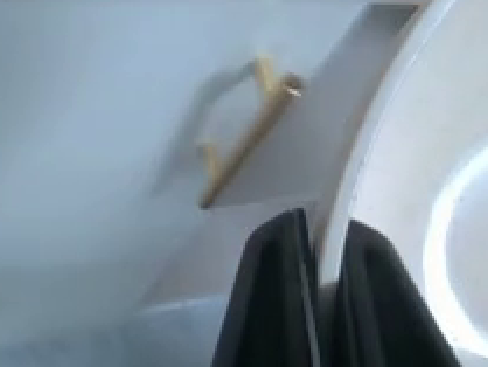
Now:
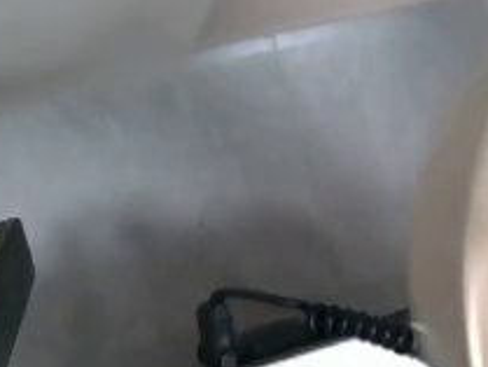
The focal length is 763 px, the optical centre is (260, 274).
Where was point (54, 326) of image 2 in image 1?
out of view
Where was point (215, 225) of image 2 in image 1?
out of view
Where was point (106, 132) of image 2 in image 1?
[57, 361]
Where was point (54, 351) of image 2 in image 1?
out of view
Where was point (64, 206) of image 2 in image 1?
out of view
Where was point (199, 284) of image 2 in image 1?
out of view
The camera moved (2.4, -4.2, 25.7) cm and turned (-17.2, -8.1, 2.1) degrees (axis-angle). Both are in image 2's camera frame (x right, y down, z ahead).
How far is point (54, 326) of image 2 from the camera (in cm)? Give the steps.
Same point in image 1: out of view, so can't triangulate
Depth by eye ≈ 68.5 cm
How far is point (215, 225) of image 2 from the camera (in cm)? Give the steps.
Same point in image 1: out of view, so can't triangulate
Depth by eye ≈ 72.0 cm
